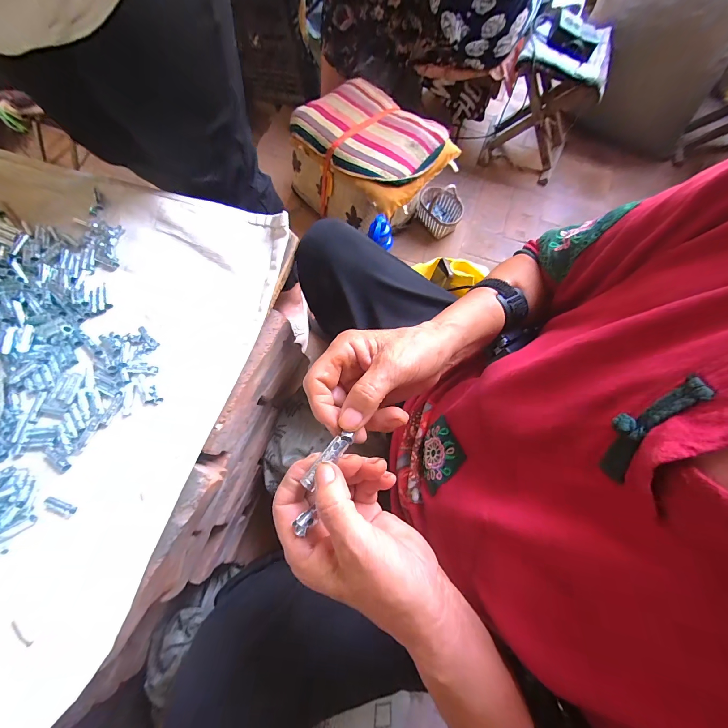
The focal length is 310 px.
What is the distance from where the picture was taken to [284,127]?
4.843ft

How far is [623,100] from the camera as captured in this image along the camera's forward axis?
1.062 metres

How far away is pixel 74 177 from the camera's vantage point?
1.832 feet

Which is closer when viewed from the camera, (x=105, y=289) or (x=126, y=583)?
(x=126, y=583)

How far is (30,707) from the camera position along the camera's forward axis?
0.274m

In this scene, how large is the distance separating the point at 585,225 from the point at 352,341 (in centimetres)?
26.5

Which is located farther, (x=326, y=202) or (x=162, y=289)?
(x=326, y=202)

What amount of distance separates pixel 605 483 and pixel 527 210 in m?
1.269

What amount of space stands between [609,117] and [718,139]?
583mm

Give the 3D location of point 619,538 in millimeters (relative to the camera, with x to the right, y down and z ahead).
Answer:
(139, 95, 167)

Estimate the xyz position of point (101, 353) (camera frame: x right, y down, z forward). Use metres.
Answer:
(-0.364, -0.014, 0.428)

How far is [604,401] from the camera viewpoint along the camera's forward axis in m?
0.193

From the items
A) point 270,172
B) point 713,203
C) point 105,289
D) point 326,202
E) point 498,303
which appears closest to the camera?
point 713,203

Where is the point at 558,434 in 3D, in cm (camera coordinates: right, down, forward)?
(13.4, 4.8, 21.2)

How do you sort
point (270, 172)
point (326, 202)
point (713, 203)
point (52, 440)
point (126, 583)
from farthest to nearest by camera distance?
point (270, 172) > point (326, 202) > point (52, 440) > point (126, 583) > point (713, 203)

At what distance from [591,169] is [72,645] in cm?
186.4

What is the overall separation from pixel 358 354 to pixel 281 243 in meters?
0.318

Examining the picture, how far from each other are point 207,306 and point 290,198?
1.031m

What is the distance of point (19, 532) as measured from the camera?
35.0 centimetres

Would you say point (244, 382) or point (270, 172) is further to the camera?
point (270, 172)

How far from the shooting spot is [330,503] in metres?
0.175

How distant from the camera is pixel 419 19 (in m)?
0.992

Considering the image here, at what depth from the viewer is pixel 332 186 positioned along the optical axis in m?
0.967
